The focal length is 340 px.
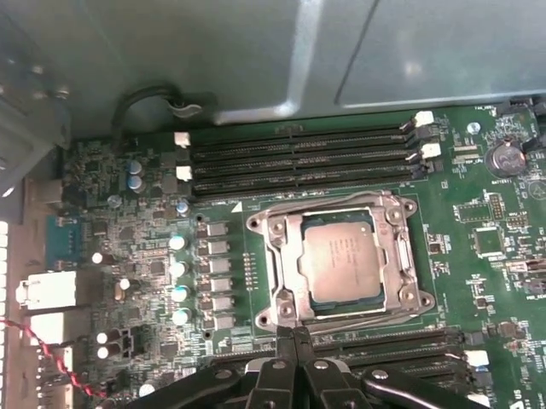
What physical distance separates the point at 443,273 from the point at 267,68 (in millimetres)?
152

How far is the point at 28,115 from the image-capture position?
0.140 metres

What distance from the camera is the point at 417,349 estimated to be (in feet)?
0.605

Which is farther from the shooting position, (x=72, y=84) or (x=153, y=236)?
(x=153, y=236)

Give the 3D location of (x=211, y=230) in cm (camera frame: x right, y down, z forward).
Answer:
(-3.5, 1.2, 19.2)

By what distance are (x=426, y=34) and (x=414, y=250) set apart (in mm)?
115

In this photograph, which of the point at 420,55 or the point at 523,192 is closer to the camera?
the point at 420,55

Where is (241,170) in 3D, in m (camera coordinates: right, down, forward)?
(-0.019, -0.023, 0.203)

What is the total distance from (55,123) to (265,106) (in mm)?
112

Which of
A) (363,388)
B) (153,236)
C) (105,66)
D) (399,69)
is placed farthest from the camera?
(153,236)

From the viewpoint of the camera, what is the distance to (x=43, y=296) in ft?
0.529

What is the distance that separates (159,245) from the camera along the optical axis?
0.644 feet

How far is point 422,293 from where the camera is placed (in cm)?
19.3

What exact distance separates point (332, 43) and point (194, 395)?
14.4cm

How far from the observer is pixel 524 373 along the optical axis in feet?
0.616

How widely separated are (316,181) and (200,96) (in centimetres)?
8.2

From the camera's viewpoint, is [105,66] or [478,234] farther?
[478,234]

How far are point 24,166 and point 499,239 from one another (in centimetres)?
25.7

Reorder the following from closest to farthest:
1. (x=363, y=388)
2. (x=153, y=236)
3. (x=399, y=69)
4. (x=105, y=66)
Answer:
(x=363, y=388) → (x=105, y=66) → (x=399, y=69) → (x=153, y=236)

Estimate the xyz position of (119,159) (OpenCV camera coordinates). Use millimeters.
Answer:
(-94, -30, 206)

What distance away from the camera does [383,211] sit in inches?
7.73

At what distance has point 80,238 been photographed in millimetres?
196

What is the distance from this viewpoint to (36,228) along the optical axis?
17.6cm
